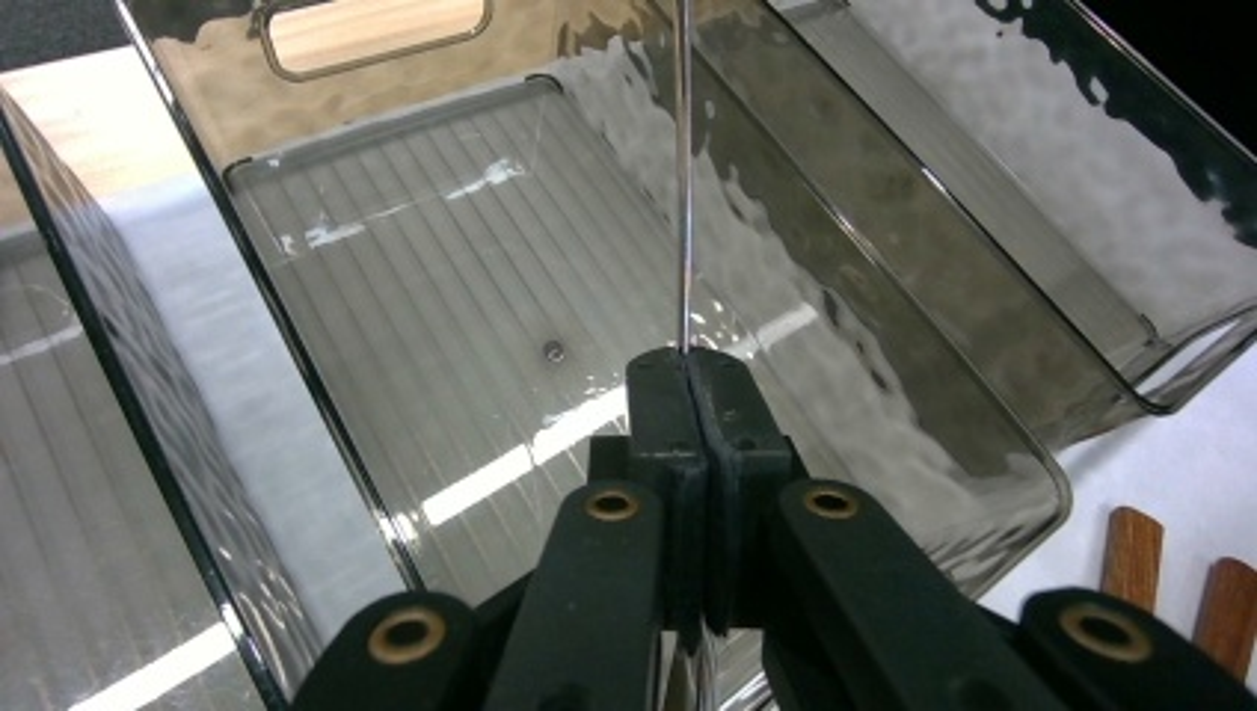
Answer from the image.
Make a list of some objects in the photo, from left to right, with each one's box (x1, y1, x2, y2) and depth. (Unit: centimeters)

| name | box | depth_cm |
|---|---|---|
| clear gray plastic tray | [0, 160, 264, 711] | 17.8 |
| clear gray plastic tray | [127, 3, 1067, 601] | 25.2 |
| clear gray plastic tray | [700, 0, 1257, 444] | 32.0 |
| brown wooden handle | [1100, 507, 1162, 613] | 24.0 |

